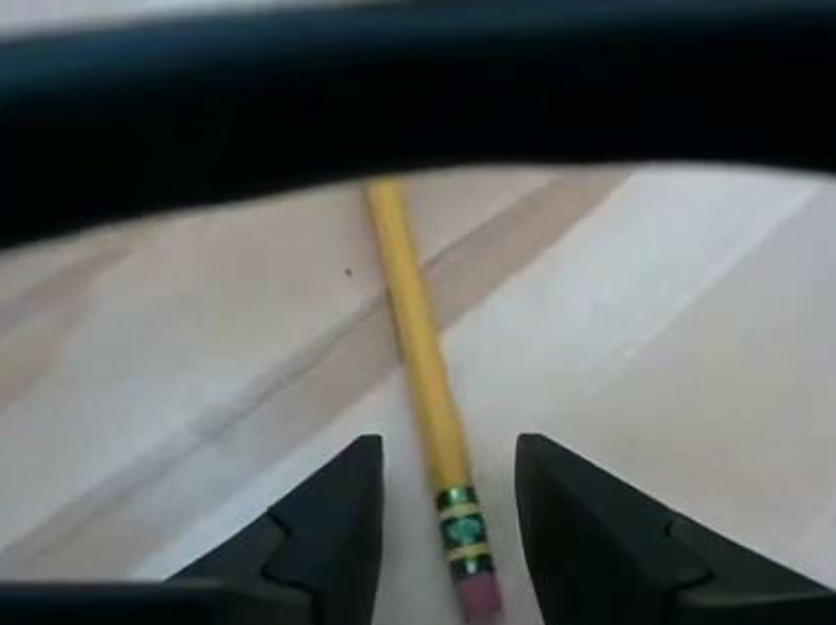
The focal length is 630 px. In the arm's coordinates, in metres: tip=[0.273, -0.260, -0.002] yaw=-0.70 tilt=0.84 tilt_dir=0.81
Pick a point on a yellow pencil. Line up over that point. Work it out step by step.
Yellow pencil: at (462, 528)
Spot straight below the gripper: (451, 473)
Error right in the picture ≈ 0.001 m
Error up in the picture ≈ -0.009 m
Picture right, in the arm's axes = (cos(yaw), sin(yaw)) = (cos(-0.70), sin(-0.70)) = (0.765, -0.644)
Picture up, in the arm's axes = (-sin(yaw), cos(yaw)) = (0.644, 0.765)
Move = error right × picture right + error up × picture up = 0.001 × (0.765, -0.644) + (-0.009) × (0.644, 0.765) = (-0.005, -0.008) m
Target = tip + move = (0.273, -0.260) + (-0.005, -0.008) = (0.268, -0.268) m
Distance to move = √((-0.005)² + (-0.008)²) = 0.009 m
Lined up before the move (within 0.02 m)? 0.009 < 0.02, so yes
